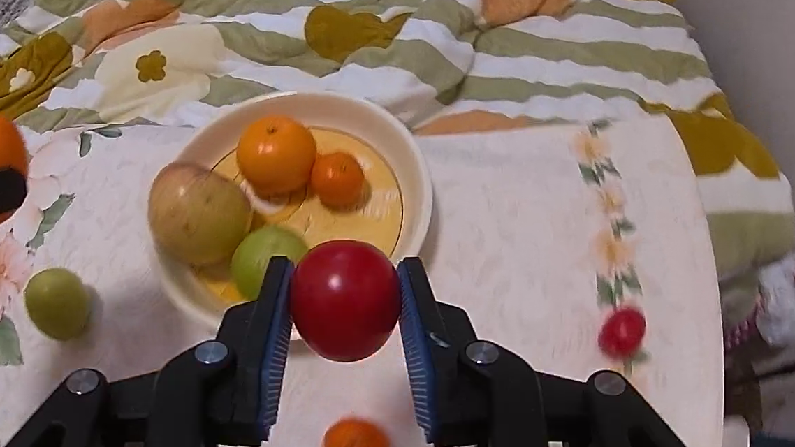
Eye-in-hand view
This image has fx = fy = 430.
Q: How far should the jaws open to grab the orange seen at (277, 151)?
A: 5.8 centimetres
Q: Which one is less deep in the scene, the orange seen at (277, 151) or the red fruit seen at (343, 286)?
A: the red fruit
